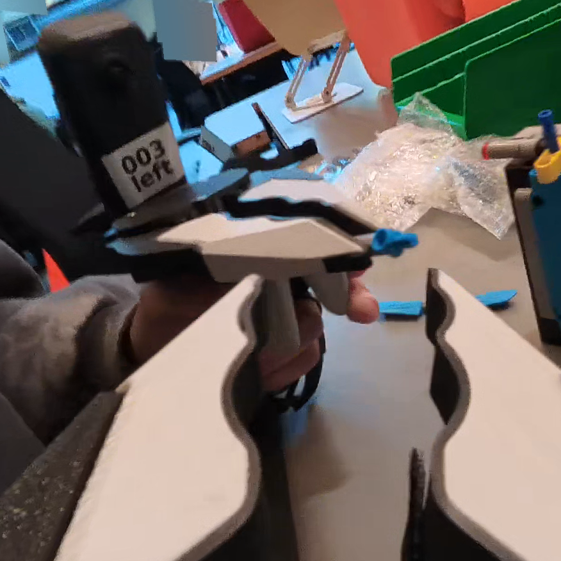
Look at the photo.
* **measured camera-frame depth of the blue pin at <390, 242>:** 15.5 cm
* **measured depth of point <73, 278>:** 116.2 cm
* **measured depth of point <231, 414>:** 8.8 cm
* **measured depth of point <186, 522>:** 6.9 cm
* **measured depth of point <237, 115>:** 160.6 cm
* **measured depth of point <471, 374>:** 9.0 cm
